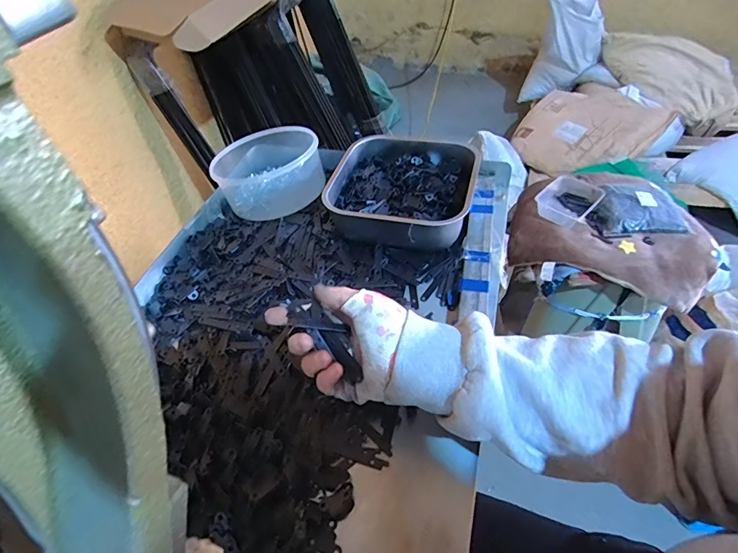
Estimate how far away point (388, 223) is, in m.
0.530
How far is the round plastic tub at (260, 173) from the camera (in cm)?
60.6
